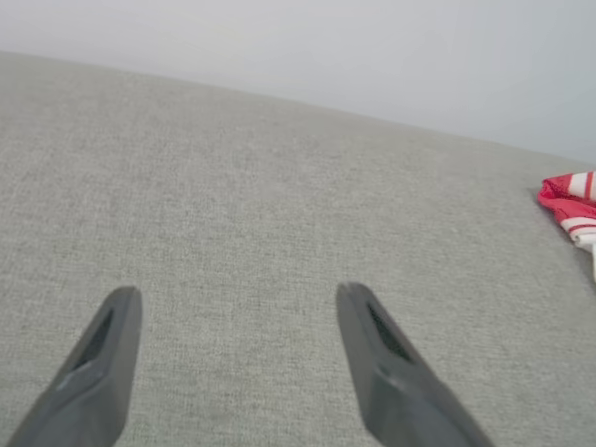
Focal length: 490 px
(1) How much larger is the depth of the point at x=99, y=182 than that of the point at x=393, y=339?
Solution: approx. 188 mm
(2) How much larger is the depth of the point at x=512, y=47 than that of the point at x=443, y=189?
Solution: approx. 174 mm
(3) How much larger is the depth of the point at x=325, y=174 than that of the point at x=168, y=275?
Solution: approx. 105 mm
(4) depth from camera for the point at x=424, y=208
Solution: approx. 338 mm
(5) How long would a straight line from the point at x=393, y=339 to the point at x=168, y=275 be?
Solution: approx. 169 mm
